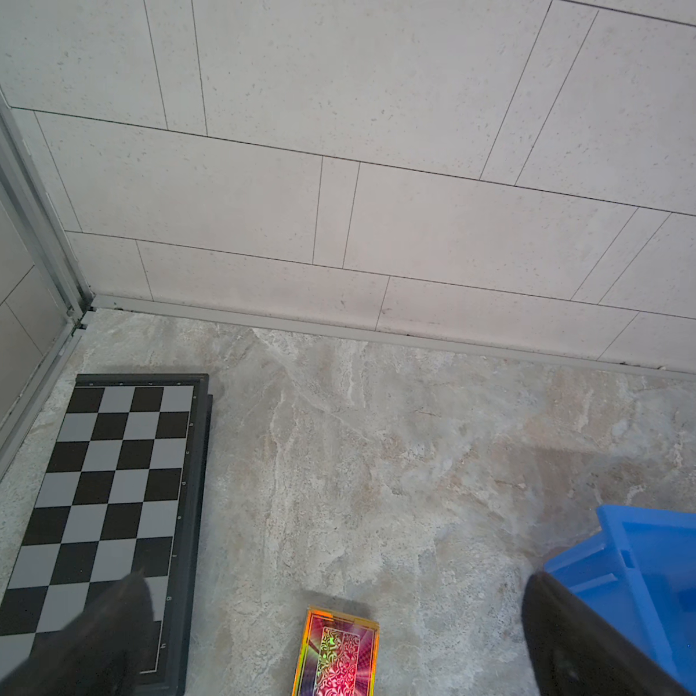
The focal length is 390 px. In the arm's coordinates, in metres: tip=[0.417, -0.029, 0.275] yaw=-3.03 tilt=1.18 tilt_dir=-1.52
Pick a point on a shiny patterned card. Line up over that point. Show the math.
Shiny patterned card: at (337, 663)
Going straight down, the gripper lands at: (299, 664)
Error right in the image: about 0.027 m
Error up in the image: about 0.001 m
Image right, in the arm's axes = (cos(yaw), sin(yaw)) = (cos(-3.03), sin(-3.03)) = (-0.994, -0.111)
Image up, in the arm's axes = (-sin(yaw), cos(yaw)) = (0.111, -0.994)
Move = error right * image right + error up * image up = 0.027 * (-0.994, -0.111) + 0.001 * (0.111, -0.994) = (-0.027, -0.004) m
Goal = tip + move = (0.417, -0.029) + (-0.027, -0.004) = (0.390, -0.033) m
Length of the move = sqrt((-0.027)^2 + (-0.004)^2) = 0.027 m
Lined up before moving (within 0.02 m)? 0.027 >= 0.02, so no
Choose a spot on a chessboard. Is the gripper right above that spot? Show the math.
Chessboard: at (112, 525)
Going straight down, the gripper lands at: (299, 664)
Error right in the image: about -0.153 m
Error up in the image: about 0.081 m
Image right, in the arm's axes = (cos(yaw), sin(yaw)) = (cos(-3.03), sin(-3.03)) = (-0.994, -0.111)
Image up, in the arm's axes = (-sin(yaw), cos(yaw)) = (0.111, -0.994)
Move = error right * image right + error up * image up = -0.153 * (-0.994, -0.111) + 0.081 * (0.111, -0.994) = (0.161, -0.064) m
Goal = tip + move = (0.417, -0.029) + (0.161, -0.064) = (0.578, -0.093) m
Length of the move = sqrt(0.161^2 + (-0.064)^2) = 0.173 m
Lined up (within 0.02 m)? 0.173 >= 0.02, so no
